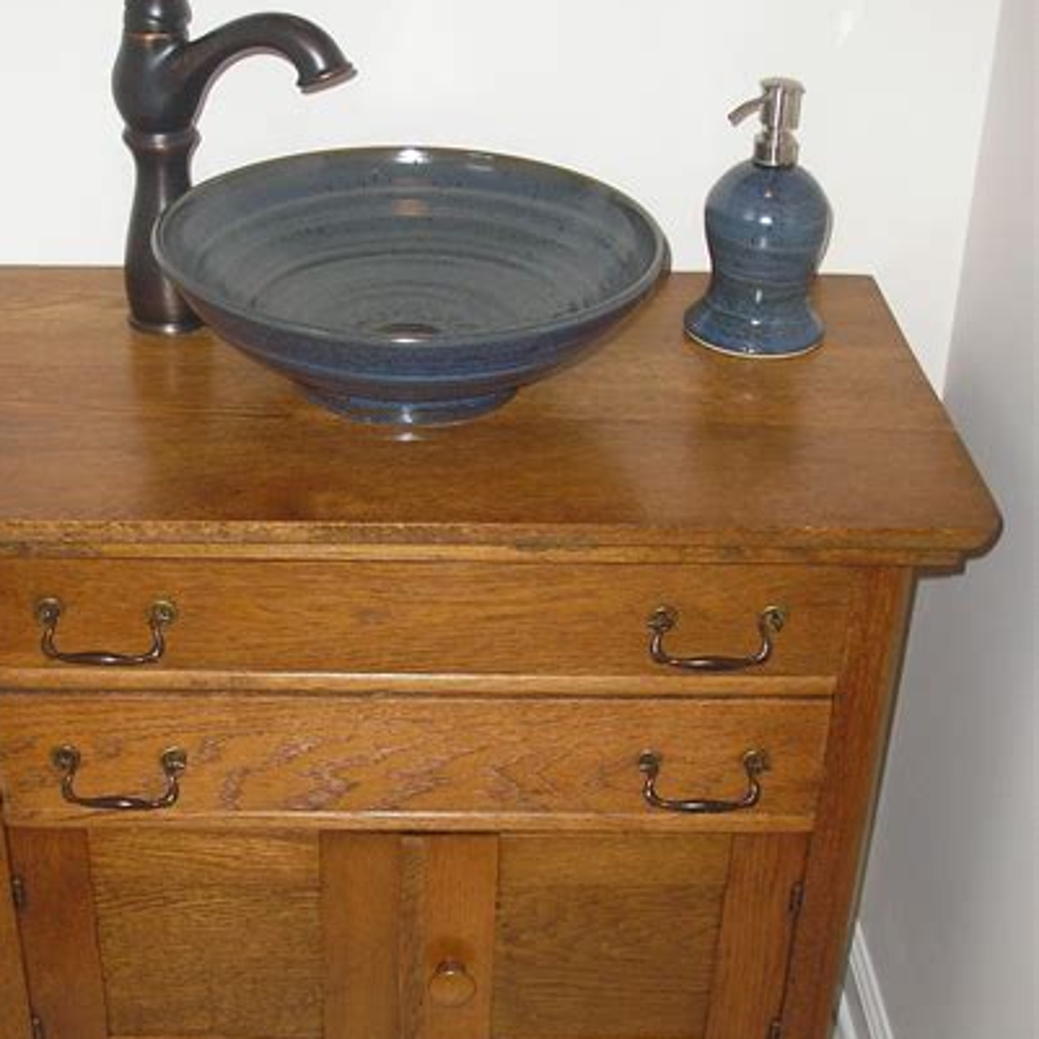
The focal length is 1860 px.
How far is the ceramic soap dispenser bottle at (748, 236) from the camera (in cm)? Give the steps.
Edge pixels: (774, 78), (751, 358)
Real size ≈ 23.6 cm
Apparent size = √((774 - 751)² + (358 - 78)²) = 281 px
Depth = focal length × real size / apparent size = 1860 × 23.6 / 281 = 156.2 cm
